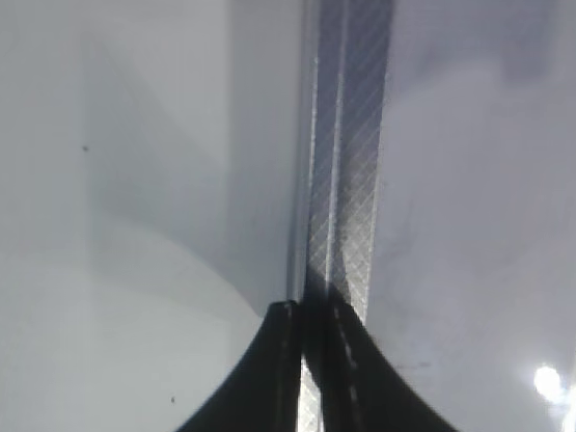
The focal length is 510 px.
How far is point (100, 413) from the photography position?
0.13m

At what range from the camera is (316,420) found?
129mm

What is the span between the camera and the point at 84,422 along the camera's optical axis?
0.13 m

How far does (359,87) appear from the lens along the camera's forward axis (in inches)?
4.10

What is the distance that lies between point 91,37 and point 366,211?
0.216 feet

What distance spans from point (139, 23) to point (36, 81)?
0.075 ft

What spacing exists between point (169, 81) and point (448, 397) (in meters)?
0.10

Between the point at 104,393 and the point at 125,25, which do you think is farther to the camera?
the point at 104,393

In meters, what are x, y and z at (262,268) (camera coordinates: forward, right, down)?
(0.117, -0.006, 0.012)

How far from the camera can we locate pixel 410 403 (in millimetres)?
78

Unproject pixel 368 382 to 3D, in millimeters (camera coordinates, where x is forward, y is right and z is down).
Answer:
(83, 13, 27)

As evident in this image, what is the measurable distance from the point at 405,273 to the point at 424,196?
1.9 centimetres

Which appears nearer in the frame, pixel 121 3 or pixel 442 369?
pixel 121 3

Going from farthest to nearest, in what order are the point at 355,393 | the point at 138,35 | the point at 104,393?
the point at 104,393 → the point at 138,35 → the point at 355,393

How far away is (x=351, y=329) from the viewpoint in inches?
3.99

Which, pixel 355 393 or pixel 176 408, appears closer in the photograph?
pixel 355 393

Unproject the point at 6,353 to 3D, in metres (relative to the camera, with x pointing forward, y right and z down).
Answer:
(0.119, -0.064, 0.031)

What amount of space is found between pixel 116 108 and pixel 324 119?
0.04m

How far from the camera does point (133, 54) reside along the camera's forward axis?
10.2cm

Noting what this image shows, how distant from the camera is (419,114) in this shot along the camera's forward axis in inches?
4.19

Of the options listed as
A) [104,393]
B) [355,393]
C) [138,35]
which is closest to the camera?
[355,393]

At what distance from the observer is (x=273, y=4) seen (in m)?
0.10

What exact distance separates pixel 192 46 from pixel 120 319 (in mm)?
63
